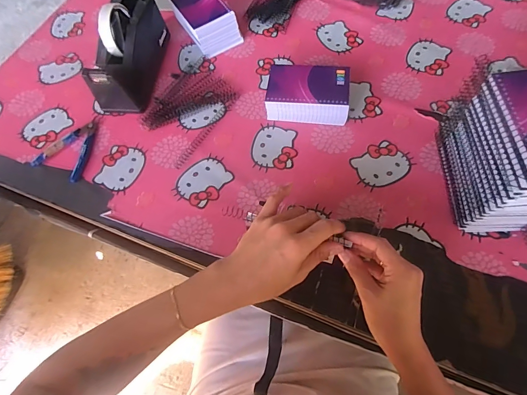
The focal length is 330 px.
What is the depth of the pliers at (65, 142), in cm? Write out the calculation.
Edges: (95, 118), (70, 181)
Actual span across the line of sight ≈ 11.4 cm
Span in the image = √((95 - 70)² + (181 - 118)²) = 68 px
Depth = focal length × actual span / span in the image = 330 × 11.4 / 68 = 55.3 cm
